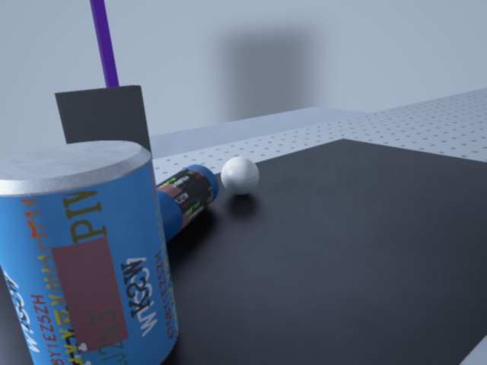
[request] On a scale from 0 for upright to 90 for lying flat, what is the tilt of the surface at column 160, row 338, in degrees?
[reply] 0
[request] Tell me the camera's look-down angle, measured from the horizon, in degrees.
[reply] 19
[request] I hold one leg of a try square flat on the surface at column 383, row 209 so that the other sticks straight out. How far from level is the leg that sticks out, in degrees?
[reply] 90
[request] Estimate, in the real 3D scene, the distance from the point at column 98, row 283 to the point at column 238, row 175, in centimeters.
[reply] 25
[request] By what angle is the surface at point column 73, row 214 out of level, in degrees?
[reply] 90
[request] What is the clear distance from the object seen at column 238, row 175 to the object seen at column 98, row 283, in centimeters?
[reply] 18
